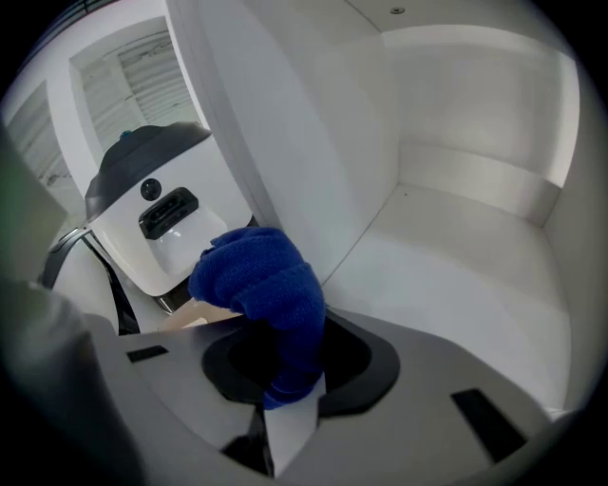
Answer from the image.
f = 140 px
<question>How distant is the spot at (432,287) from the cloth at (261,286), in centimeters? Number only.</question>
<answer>12.9</answer>
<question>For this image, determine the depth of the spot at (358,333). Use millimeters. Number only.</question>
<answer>63</answer>
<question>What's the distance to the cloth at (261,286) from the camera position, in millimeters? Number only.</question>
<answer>70</answer>
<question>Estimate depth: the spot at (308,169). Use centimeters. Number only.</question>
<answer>7.8</answer>
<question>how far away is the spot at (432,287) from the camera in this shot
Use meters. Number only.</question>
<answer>0.091</answer>
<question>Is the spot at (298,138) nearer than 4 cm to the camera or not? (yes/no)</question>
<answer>No</answer>
